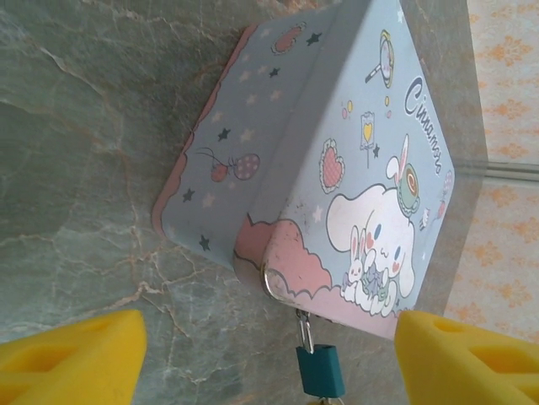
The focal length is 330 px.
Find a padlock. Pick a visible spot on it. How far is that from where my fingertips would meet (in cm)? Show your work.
Where the fingertips would meet: pixel (269, 326), depth: about 9.4 cm
Padlock: pixel (321, 373), depth: about 17.2 cm
Ahead = object depth - fingertip depth = 17.2 - 9.4 = 7.8 cm
Right of the fingertips: about 2.8 cm
Down from the fingertips: about 5.4 cm
Total distance = sqrt(ahead^2 + right^2 + down^2) = sqrt(7.8^2 + 2.8^2 + 5.4^2) = 9.9 cm
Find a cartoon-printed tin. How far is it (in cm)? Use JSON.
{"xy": [309, 183], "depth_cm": 11.3}
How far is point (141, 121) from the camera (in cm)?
14.2
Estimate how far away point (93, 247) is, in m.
0.136
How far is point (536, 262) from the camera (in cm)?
67.0
